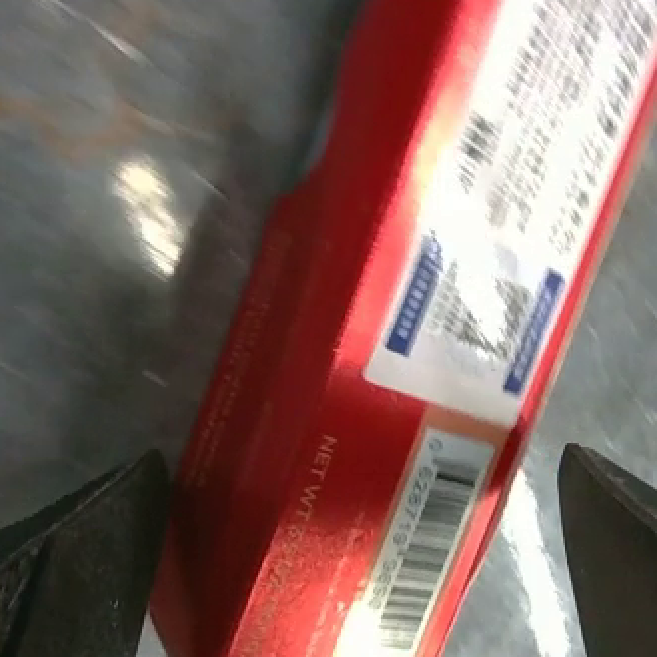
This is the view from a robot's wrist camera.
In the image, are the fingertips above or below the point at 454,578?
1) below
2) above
2)

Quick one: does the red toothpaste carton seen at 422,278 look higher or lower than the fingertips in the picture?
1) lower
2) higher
2)

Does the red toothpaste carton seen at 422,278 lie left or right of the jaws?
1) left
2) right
2)

